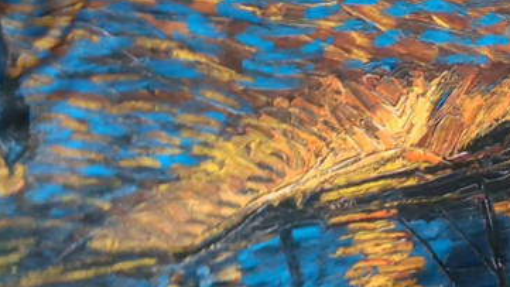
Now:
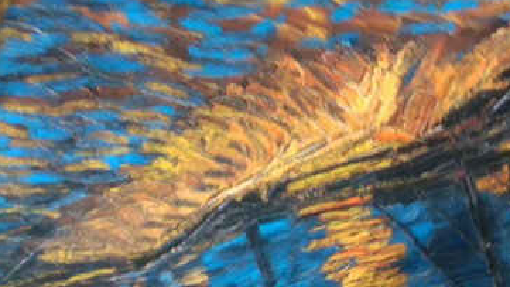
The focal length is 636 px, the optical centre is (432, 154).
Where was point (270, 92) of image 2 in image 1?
[313, 107]
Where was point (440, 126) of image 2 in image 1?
[465, 151]
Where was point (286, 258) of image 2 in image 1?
[314, 261]
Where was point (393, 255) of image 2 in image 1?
[412, 267]
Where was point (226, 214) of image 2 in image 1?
[264, 217]
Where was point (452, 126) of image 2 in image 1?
[477, 151]
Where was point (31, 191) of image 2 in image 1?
[87, 182]
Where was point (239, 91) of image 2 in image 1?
[285, 104]
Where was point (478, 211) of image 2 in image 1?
[493, 232]
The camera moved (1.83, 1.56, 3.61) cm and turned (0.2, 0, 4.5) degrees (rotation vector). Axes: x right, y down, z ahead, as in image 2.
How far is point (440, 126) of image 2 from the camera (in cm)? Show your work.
Match in image 1: (465, 151)
Lens distortion: small
Corrected for the turn = (465, 151) rotated by (-0.2, 0, -4.5) degrees = (465, 151)
Disparity in x = 465 - 440 = 25 px
Pixels from centre = 465 - 432 = 33 px
Depth = (focal length * move right - pixels from centre * move ahead) / disparity = (636 * 1.83 - 33 * 3.61) / 25 = (1163.88 - 119.13) / 25 = 1044.75 / 25 = 41.8 cm
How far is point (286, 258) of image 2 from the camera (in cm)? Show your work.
Match in image 1: (314, 261)
Lens distortion: small
Corrected for the turn = (314, 261) rotated by (-0.2, 0, -4.5) degrees = (323, 272)
Disparity in x = 323 - 286 = 37 px
Pixels from centre = 323 - 432 = -109 px
Depth = (focal length * move right - pixels from centre * move ahead) / disparity = (636 * 1.83 - (-109) * 3.61) / 37 = (1163.88 - (-393.49)) / 37 = 1557.37 / 37 = 42.1 cm
